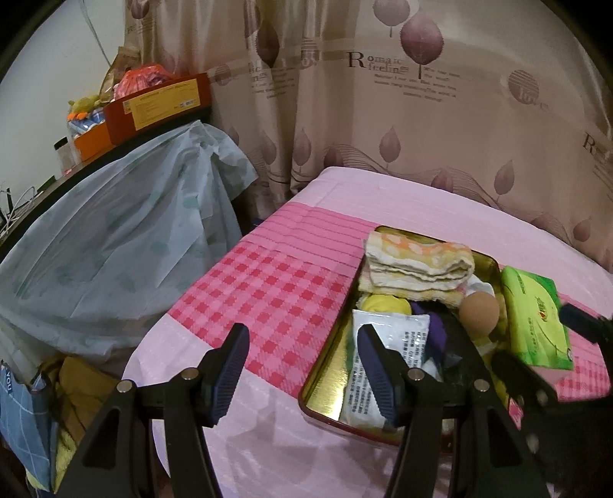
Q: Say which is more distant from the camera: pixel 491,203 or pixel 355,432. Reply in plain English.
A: Pixel 491,203 is farther.
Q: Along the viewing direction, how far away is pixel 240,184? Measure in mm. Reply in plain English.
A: It's about 804 millimeters away.
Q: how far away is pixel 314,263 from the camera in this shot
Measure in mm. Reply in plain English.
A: The camera is 318 millimeters from pixel 314,263.
